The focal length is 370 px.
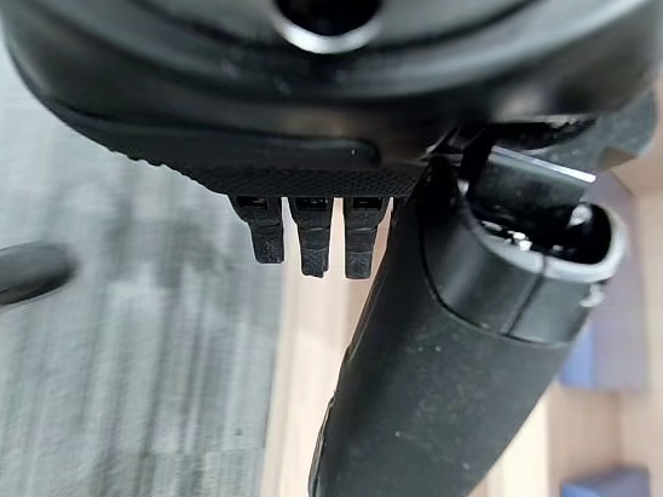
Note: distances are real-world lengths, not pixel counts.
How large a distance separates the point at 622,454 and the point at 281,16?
69.7cm

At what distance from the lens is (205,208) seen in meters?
0.642

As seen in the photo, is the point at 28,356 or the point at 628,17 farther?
the point at 28,356

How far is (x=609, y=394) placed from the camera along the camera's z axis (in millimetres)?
495

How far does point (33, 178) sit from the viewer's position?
0.521 metres

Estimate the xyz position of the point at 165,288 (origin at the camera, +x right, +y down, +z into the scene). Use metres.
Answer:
(-0.263, 0.064, 0.594)

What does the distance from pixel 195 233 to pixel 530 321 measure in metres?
0.632

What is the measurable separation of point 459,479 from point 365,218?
0.296 ft

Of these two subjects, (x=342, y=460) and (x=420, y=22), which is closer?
(x=420, y=22)

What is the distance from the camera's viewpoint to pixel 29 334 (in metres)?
0.499

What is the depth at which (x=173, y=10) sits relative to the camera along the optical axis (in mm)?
44

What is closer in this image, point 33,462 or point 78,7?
point 78,7

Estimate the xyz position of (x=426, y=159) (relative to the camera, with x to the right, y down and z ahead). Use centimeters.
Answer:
(1.6, -1.5, 6.0)

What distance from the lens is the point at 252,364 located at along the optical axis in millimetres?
655

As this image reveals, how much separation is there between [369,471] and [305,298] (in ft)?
1.963

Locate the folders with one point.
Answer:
(603, 359)

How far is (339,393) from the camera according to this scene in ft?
0.261

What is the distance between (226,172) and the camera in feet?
0.271
